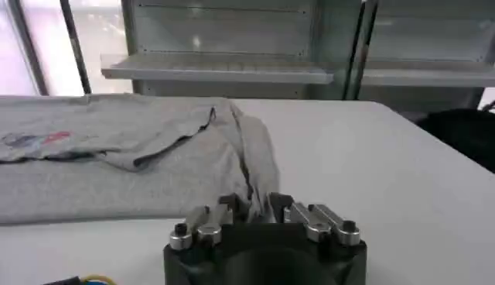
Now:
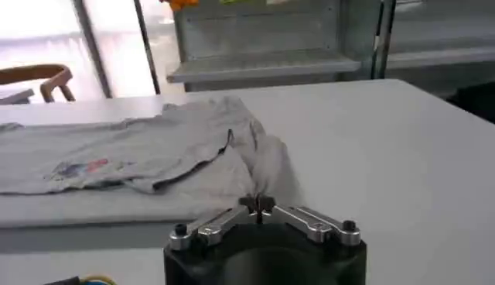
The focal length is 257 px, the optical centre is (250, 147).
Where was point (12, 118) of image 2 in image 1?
out of view
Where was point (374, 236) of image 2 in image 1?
out of view
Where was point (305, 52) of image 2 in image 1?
[275, 57]
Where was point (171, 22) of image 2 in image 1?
[117, 4]
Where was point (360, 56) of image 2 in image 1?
[334, 69]
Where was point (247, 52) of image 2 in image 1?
[210, 50]
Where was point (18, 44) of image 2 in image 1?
out of view
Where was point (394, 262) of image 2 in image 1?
out of view
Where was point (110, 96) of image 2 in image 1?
[44, 86]
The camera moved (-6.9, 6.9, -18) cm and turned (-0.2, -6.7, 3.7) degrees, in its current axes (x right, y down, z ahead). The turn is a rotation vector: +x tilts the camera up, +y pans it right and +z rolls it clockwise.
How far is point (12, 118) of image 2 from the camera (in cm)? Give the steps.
Same point in image 1: out of view, so can't triangulate
Estimated depth ≈ 62.1 cm
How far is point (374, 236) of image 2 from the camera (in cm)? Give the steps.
Same point in image 1: out of view, so can't triangulate
Estimated depth ≈ 23.0 cm
